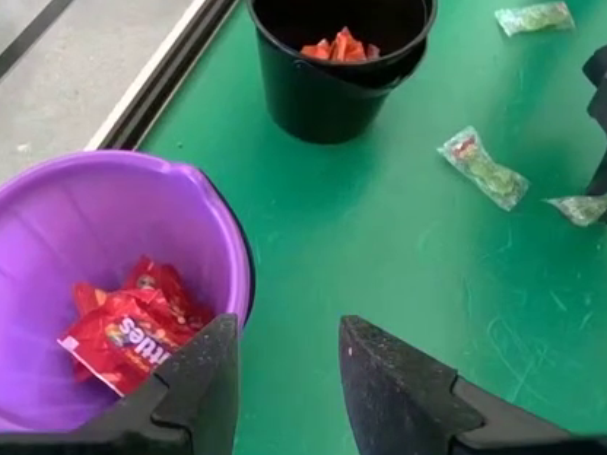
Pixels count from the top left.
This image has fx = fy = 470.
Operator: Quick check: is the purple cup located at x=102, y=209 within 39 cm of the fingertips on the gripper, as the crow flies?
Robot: yes
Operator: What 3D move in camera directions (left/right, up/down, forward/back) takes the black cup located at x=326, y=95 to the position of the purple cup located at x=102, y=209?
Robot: left by 15.7 cm / down by 9.3 cm / back by 5.0 cm
